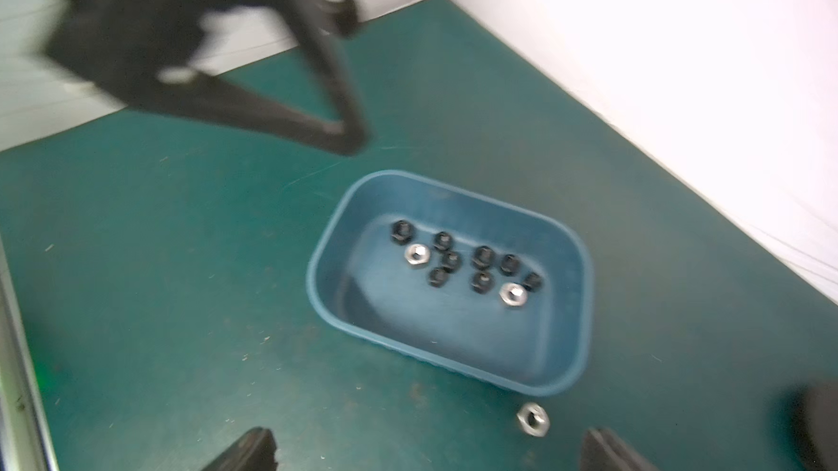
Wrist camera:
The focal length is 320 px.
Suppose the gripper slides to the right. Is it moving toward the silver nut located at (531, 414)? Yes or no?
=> yes
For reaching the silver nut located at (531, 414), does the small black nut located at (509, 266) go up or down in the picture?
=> down
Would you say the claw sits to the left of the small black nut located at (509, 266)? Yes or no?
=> yes
